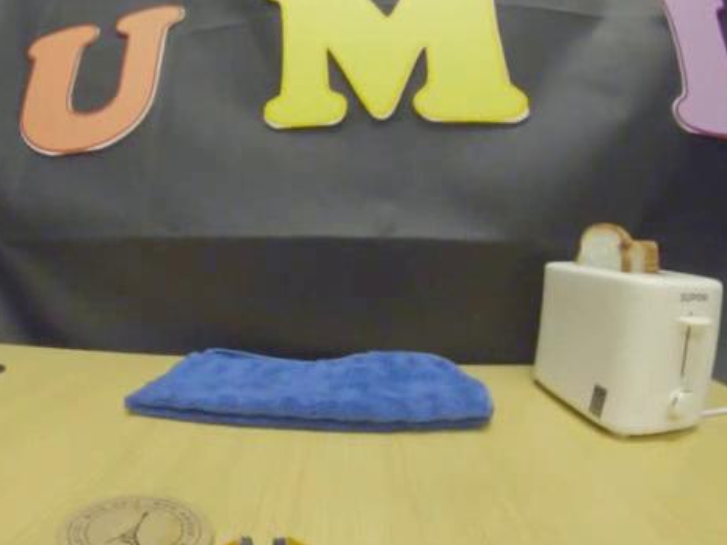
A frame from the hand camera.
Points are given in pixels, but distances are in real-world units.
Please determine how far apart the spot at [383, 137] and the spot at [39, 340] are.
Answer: 0.707 m
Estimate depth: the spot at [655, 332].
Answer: 0.406 m
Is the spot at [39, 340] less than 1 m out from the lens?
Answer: Yep
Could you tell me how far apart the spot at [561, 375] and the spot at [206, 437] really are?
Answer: 0.390 m
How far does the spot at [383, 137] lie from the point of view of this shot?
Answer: 0.687 m
